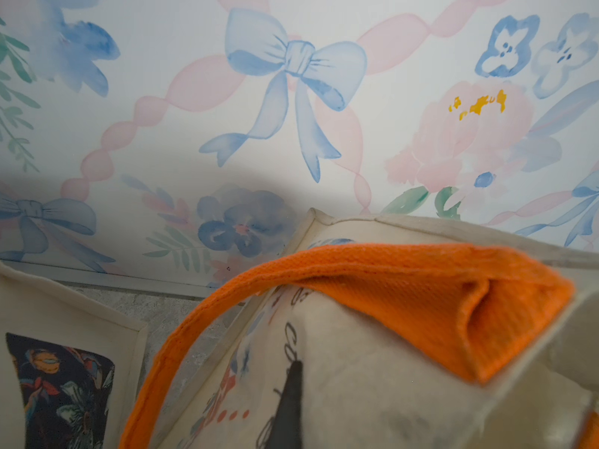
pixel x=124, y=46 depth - 239 mm
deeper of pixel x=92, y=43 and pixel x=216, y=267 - pixel x=216, y=267
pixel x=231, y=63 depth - 254 mm
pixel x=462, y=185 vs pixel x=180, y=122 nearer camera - pixel x=180, y=122
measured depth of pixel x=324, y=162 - 334 mm
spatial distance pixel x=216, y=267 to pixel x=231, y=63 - 299 mm
